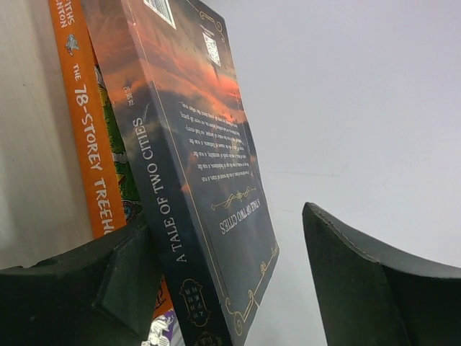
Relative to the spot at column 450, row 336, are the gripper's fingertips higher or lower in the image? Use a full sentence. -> The gripper's fingertips are higher in the image.
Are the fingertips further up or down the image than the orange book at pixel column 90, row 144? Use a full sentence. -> In the image, the fingertips appear further down.
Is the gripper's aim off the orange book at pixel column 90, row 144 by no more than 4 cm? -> No
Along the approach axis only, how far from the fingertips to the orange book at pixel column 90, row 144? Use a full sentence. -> In the gripper's forward direction, the gap from the tips to the orange book at pixel column 90, row 144 measures 0.015 m.
